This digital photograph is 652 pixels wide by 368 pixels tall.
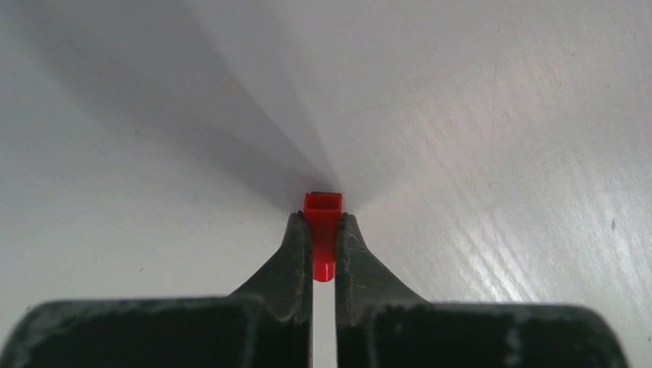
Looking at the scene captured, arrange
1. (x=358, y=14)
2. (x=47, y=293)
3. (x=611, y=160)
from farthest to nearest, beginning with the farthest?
(x=47, y=293), (x=611, y=160), (x=358, y=14)

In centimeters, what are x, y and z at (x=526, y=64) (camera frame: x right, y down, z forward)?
(6.3, -3.8, 12.5)

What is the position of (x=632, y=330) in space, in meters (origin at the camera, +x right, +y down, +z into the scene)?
(0.140, 0.067, 0.183)

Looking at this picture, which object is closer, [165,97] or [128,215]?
[165,97]

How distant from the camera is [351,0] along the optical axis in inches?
4.62

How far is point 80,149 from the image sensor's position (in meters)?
0.143

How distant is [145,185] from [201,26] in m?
0.063

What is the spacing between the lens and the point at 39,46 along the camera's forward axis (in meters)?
0.126

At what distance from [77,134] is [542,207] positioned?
0.170 m

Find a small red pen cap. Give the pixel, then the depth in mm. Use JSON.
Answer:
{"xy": [323, 228], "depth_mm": 125}

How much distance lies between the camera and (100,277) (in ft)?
0.565

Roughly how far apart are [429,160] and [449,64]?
3.4 centimetres

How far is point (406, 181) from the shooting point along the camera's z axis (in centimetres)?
14.7

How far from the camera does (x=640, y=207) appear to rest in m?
0.150

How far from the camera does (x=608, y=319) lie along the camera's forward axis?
17.9 cm

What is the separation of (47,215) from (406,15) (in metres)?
0.150

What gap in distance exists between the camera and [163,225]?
0.158 m
